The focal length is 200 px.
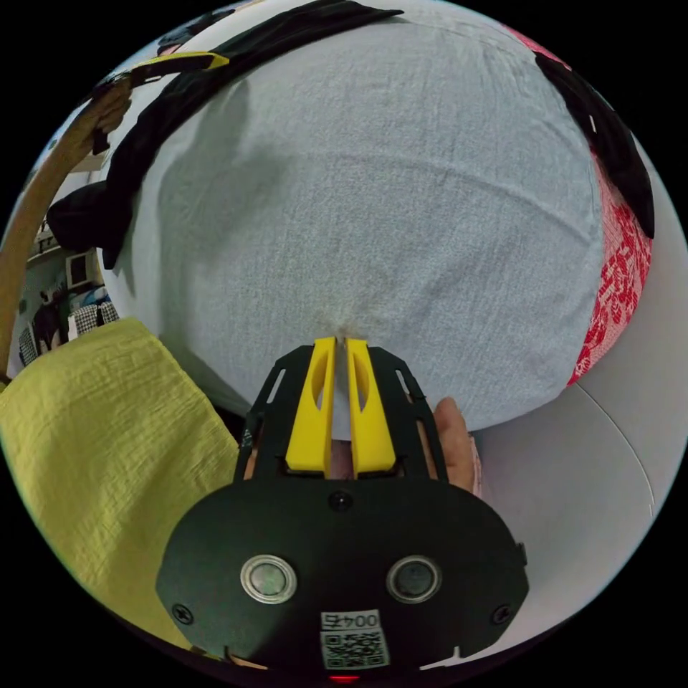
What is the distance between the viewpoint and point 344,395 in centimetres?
23.1

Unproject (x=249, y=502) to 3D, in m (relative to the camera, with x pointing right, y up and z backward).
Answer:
(-0.026, -0.043, -0.043)

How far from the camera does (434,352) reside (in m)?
0.185

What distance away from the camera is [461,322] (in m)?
0.167

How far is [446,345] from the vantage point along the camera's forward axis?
179mm

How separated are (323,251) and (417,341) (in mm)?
122

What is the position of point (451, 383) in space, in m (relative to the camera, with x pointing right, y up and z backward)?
(0.116, -0.035, -0.194)

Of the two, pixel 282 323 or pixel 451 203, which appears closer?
pixel 451 203

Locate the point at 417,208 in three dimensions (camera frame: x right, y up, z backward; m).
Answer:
(0.063, 0.119, -0.136)

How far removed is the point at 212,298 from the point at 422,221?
9.55 inches

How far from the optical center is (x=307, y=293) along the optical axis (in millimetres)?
186

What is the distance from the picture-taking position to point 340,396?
0.735 ft

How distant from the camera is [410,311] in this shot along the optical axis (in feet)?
0.569

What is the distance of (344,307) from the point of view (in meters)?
0.185

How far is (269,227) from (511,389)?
31.6 centimetres

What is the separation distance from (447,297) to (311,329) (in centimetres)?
13.5

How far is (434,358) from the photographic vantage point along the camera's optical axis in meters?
0.187

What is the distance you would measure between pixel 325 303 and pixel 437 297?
10.5 cm

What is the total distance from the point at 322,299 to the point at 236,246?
11.3cm

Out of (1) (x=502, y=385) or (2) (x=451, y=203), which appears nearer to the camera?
(2) (x=451, y=203)
